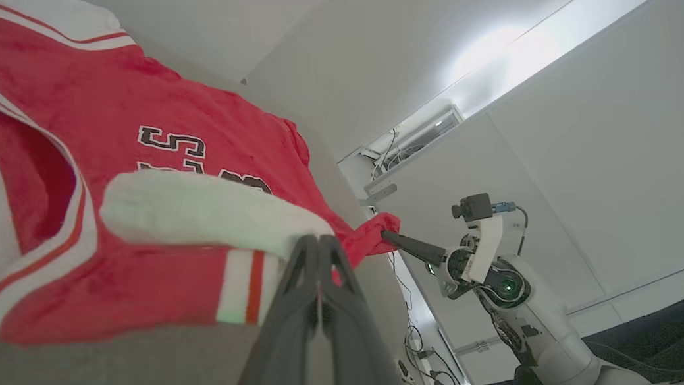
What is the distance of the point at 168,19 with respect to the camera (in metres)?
0.492

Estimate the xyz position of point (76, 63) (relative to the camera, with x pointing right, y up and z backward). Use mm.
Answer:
(-203, 99, -228)

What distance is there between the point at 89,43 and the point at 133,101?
60 mm

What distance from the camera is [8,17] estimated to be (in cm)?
20.0

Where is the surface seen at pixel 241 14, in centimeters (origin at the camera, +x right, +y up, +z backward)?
(-17.7, 31.5, -55.2)

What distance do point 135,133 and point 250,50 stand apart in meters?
0.455

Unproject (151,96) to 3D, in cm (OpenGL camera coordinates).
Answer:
(-17.0, 8.6, -27.7)

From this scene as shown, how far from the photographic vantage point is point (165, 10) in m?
0.477

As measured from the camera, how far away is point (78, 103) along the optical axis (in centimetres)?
21.3

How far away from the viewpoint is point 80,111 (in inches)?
8.31

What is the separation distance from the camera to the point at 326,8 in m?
0.630

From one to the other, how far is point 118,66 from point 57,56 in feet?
0.158

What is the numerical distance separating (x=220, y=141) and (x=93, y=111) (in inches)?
4.65

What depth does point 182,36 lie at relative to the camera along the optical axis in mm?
530

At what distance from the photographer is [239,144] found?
1.150 ft

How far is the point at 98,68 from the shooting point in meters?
0.244
